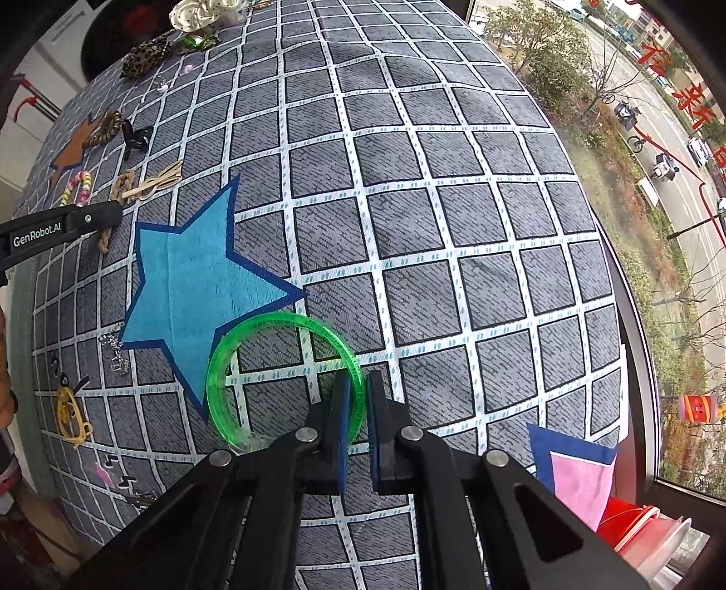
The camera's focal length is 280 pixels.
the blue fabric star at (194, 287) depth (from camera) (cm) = 13.7
